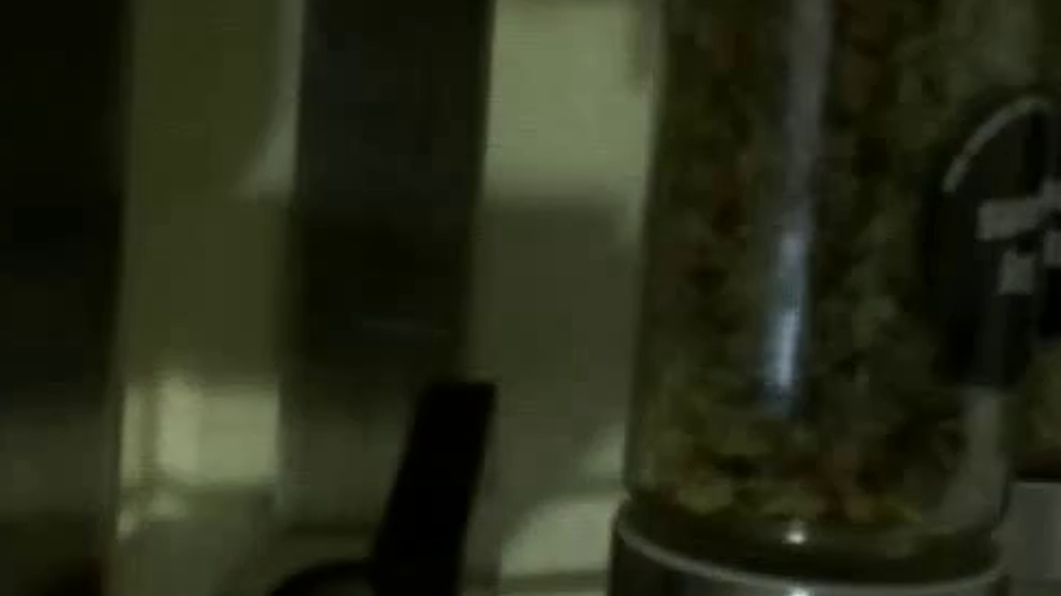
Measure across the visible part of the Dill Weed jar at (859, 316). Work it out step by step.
True size: about 4.1 cm
Endpoints: (645, 295), (1032, 333)
Size in the image = sqrt((1032 - 645)^2 + (333 - 295)^2) = 389 px
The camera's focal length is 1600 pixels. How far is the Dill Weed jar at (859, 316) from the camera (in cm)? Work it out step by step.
Distance from the camera = focal length * true size / size in the image = 1600 * 4.1 / 389 = 16.9 cm
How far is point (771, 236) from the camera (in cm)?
16.3
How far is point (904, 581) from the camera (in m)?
0.166
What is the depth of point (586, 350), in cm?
23.3
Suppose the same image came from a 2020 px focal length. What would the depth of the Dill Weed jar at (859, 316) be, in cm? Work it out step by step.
Distance from the camera = focal length * true size / size in the image = 2020 * 4.1 / 389 = 21.3 cm
